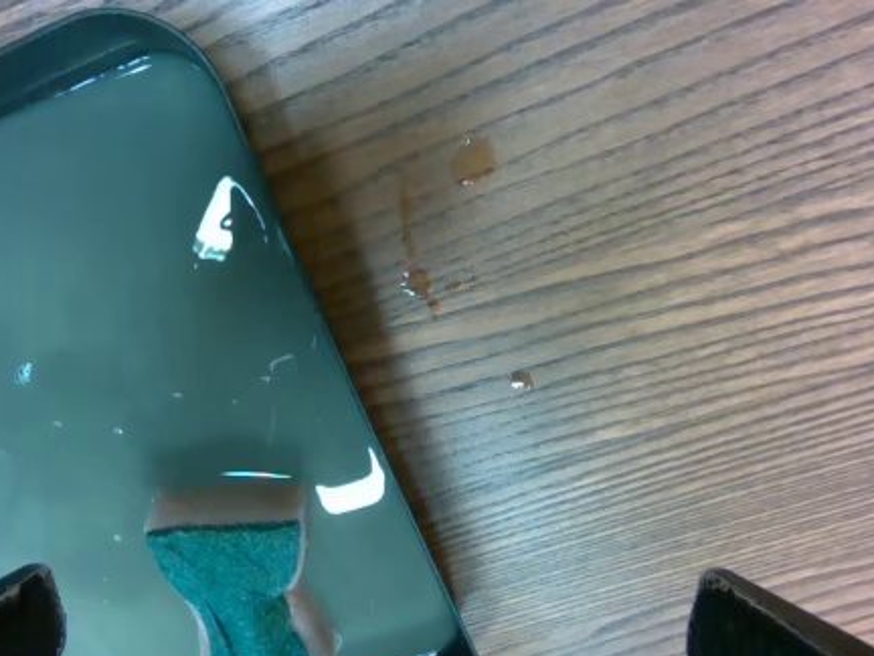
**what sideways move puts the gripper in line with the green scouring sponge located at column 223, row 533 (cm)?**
Left: 5.0 cm.

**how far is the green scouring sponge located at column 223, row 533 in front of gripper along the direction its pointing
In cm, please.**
~10.3 cm.

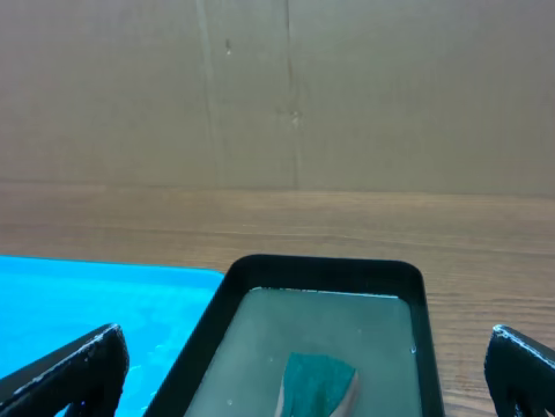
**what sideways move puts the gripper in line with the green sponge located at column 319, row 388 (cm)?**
Right: 1.0 cm.

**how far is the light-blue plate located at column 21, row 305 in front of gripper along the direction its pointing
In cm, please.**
~25.0 cm.

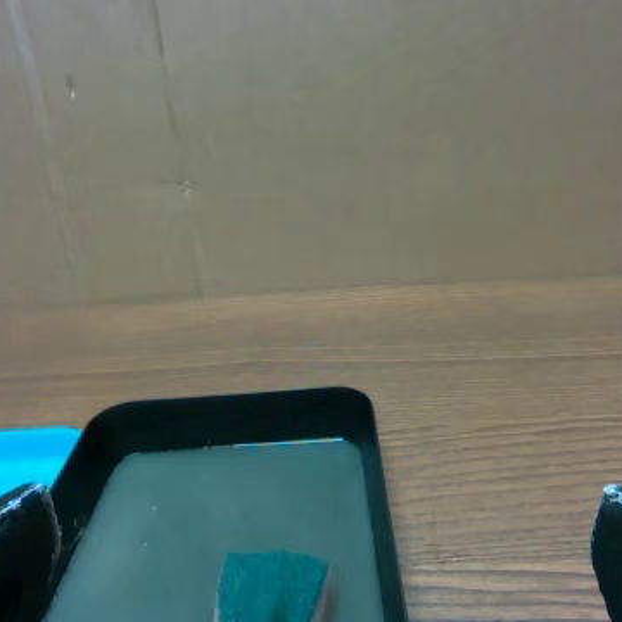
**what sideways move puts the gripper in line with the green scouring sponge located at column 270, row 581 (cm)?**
Left: 2.5 cm.

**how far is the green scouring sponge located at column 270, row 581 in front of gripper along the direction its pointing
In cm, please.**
~11.2 cm.

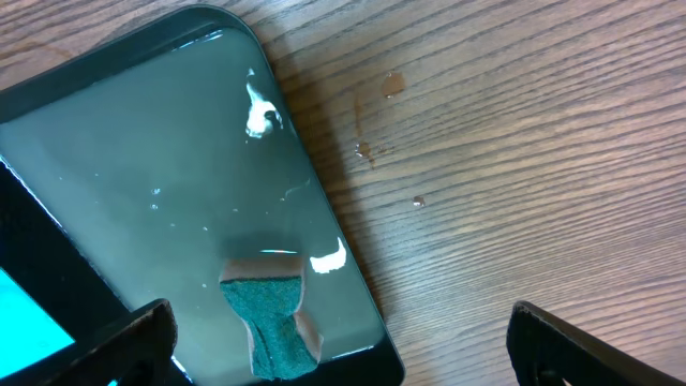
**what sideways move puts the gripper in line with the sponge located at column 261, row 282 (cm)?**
Left: 5.0 cm.

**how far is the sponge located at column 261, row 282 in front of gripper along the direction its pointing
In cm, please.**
~10.3 cm.

